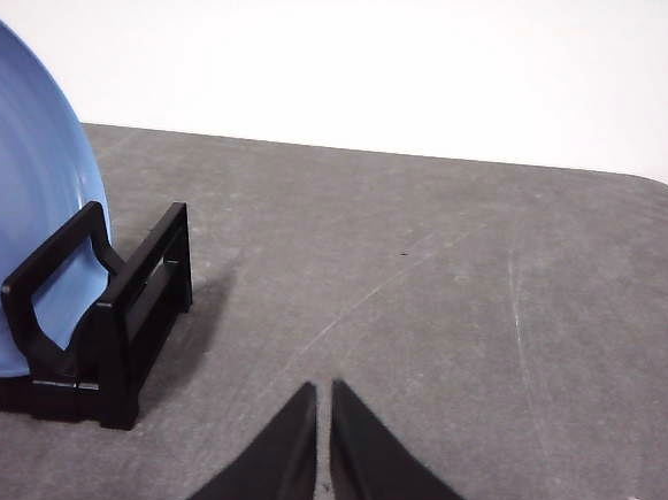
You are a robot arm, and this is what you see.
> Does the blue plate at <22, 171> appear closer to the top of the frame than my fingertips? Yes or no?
Yes.
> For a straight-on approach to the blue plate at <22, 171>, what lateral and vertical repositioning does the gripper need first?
Left 0.18 m, up 0.02 m.
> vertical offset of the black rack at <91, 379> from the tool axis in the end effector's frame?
Down 0.08 m.
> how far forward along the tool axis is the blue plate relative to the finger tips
0.21 m.
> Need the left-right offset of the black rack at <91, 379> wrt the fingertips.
Left 0.12 m.
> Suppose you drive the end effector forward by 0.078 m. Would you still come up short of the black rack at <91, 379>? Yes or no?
Yes.
